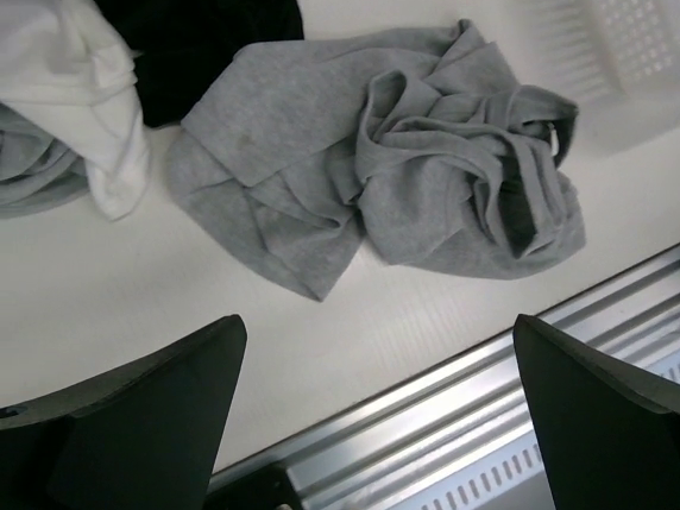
Input: Which way must the black garment seen at (186,25) move to reach the grey garment seen at (402,137), left or right?
Options: right | left
Output: right
Input: In the photo, compared with the black garment seen at (186,25), is the grey garment seen at (402,137) down or up?
Options: down | up
Output: down
Input: Does a 35 cm forward stroke of the gripper carry the fingertips past the grey garment seen at (402,137)?
Options: Yes | No
Output: Yes
